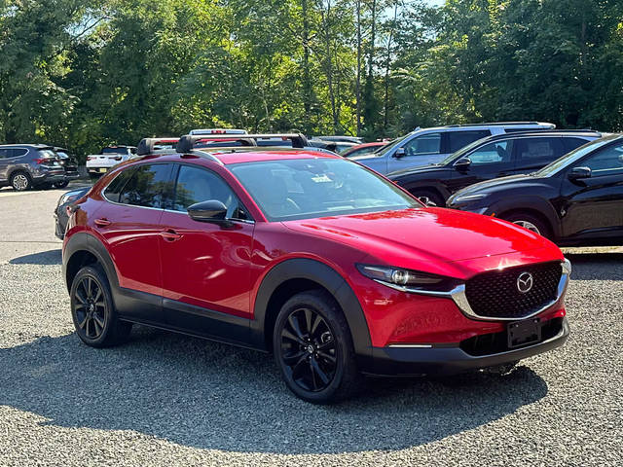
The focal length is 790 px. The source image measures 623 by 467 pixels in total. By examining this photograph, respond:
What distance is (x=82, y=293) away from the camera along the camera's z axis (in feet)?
22.3

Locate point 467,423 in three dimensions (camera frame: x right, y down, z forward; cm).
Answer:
(88, 107, 445)

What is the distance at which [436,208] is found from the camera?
6.06 meters

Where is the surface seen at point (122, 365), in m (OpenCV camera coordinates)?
(-1.46, 1.01, 6.06)

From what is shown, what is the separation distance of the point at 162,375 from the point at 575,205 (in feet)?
20.1

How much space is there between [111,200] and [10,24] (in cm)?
4034

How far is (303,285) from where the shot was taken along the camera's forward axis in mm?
4992

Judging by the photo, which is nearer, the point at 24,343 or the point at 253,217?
the point at 253,217

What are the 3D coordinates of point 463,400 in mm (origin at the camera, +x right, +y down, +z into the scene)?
(939, 1029, 4859)

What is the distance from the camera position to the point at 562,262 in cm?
508

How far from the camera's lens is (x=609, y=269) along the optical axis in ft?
31.2

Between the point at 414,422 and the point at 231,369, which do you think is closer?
the point at 414,422

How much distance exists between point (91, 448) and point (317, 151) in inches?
128

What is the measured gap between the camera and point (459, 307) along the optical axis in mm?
4477

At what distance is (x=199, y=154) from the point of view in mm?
6039

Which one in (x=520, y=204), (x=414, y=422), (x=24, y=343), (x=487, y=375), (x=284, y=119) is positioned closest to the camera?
(x=414, y=422)

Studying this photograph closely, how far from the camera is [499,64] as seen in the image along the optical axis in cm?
3094

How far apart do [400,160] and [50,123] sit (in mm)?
33841

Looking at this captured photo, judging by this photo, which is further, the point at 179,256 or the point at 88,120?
the point at 88,120

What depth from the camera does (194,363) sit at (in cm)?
605

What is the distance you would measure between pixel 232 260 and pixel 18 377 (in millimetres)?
1913

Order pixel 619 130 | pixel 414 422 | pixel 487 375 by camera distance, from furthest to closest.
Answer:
pixel 619 130, pixel 487 375, pixel 414 422

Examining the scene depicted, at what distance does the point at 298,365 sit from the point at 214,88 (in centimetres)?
3815
